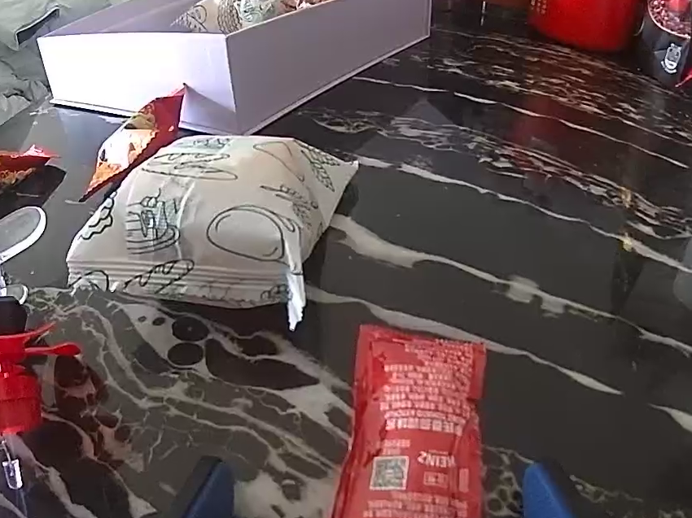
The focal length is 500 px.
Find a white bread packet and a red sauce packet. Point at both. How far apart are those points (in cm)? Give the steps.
White bread packet: pixel (221, 218), depth ≈ 13.2 cm
Red sauce packet: pixel (406, 512), depth ≈ 11.7 cm
Offset across the image ≈ 9.1 cm
Depth offset = 13.2 - 11.7 = 1.5 cm
Straight-line distance = sqrt(offset across the image^2 + depth offset^2) = sqrt(9.1^2 + 1.5^2) = 9.2 cm
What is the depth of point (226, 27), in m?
0.352
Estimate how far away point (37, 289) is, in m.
0.173
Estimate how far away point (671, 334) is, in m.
0.157
